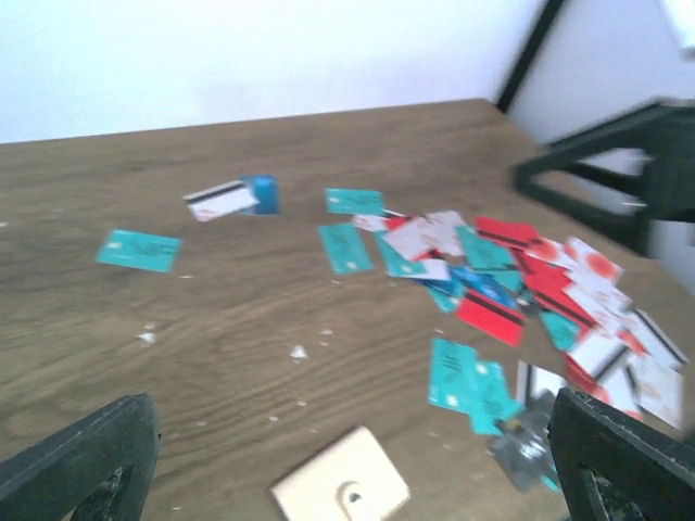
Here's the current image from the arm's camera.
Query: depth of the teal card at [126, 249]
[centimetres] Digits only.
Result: 52
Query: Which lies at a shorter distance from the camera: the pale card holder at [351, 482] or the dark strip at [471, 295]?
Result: pale card holder
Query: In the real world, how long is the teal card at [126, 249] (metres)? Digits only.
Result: 0.09
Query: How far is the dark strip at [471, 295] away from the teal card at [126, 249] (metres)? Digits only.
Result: 0.45
